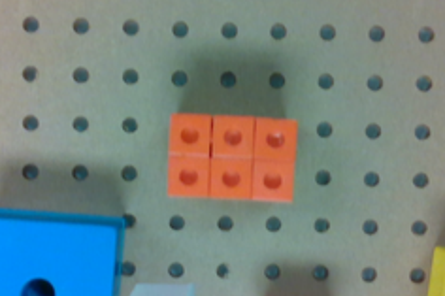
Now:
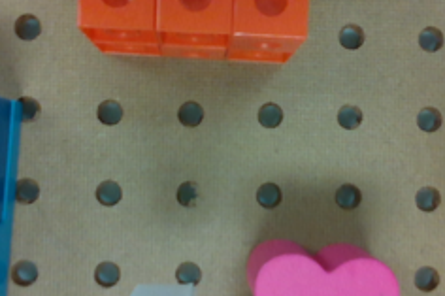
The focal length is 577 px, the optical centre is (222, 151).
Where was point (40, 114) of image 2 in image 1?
[136, 224]
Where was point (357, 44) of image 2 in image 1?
[326, 182]
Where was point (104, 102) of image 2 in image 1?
[173, 216]
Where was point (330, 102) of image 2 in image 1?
[310, 216]
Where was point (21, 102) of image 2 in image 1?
[125, 217]
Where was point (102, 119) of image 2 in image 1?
[172, 227]
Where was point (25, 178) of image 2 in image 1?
[127, 260]
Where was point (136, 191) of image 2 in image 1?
[193, 269]
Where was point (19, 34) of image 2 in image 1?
[124, 177]
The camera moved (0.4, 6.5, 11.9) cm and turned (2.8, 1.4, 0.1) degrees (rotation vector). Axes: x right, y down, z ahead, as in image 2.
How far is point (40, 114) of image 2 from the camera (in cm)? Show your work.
In image 1: (136, 224)
Lens distortion: small
Without the rotation = (136, 224) rotated by (-2.8, -1.4, -0.1) degrees = (121, 253)
Disparity in y = 253 - 114 = 139 px
Pixels from centre = 253 - 151 = 102 px
Depth = (focal length * move down - pixels from centre * move ahead) / disparity = (577 * 6.5 - 102 * 11.9) / 139 = (3750.5 - 1213.8) / 139 = 2536.7 / 139 = 18.2 cm
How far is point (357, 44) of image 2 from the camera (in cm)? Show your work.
In image 1: (326, 182)
Lens distortion: small
Without the rotation = (326, 182) rotated by (-2.8, -1.4, -0.1) degrees = (312, 210)
Disparity in y = 210 - 44 = 166 px
Pixels from centre = 210 - 151 = 59 px
Depth = (focal length * move down - pixels from centre * move ahead) / disparity = (577 * 6.5 - 59 * 11.9) / 166 = (3750.5 - 702.1) / 166 = 3048.4 / 166 = 18.4 cm
